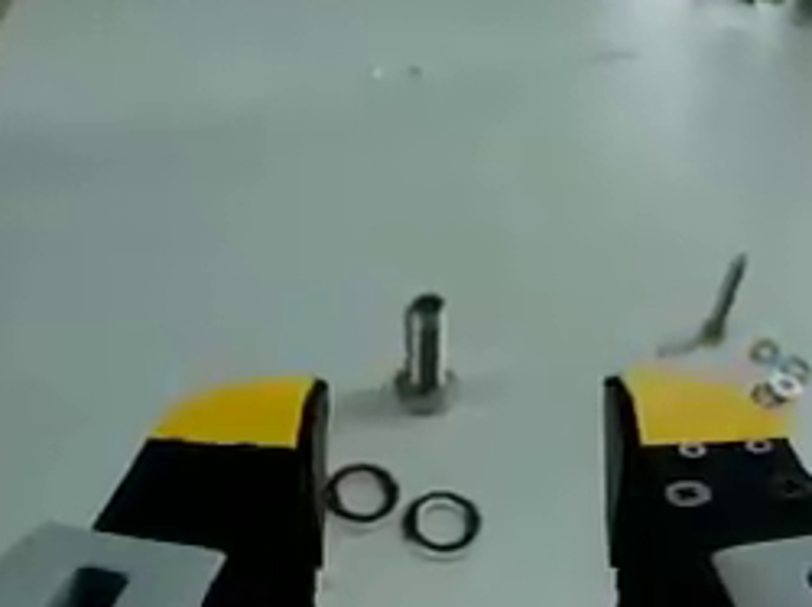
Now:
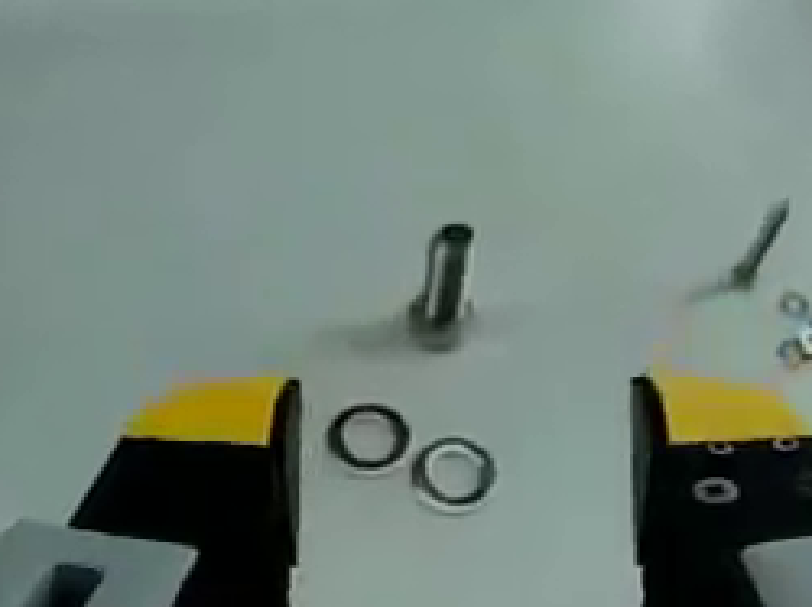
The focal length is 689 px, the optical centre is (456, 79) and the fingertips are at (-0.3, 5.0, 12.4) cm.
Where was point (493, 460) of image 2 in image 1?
[477, 510]
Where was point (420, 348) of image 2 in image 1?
[407, 413]
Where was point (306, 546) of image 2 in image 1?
[330, 555]
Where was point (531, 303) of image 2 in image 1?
[510, 370]
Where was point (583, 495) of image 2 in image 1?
[562, 539]
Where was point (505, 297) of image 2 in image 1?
[486, 367]
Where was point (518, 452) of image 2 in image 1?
[500, 504]
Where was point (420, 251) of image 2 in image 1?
[398, 323]
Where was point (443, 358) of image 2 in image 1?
[428, 421]
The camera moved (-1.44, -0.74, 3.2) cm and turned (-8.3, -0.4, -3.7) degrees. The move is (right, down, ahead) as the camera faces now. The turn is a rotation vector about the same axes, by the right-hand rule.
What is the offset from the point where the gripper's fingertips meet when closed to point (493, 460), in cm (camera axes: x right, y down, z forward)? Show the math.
In image 1: (477, 510)
Lens distortion: too large to triangulate
Estimated depth: about 25.8 cm
Right of the camera: about 1.5 cm
Down from the camera: about 16.0 cm
Offset = (right, down, depth) - fingertips = (1.5, 16.0, 25.8) - (-0.3, 5.0, 12.4) = (1.8, 11.0, 13.4) cm
Would closing now pinch that exact spot? no
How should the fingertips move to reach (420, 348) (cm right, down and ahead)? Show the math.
In image 1: (407, 413)
Lens distortion: too large to triangulate
Estimated depth: about 30.3 cm
Right of the camera: about -1.7 cm
Down from the camera: about 12.5 cm
Offset = (right, down, depth) - fingertips = (-1.7, 12.5, 30.3) - (-0.3, 5.0, 12.4) = (-1.4, 7.5, 17.9) cm
Would closing now pinch that exact spot? no
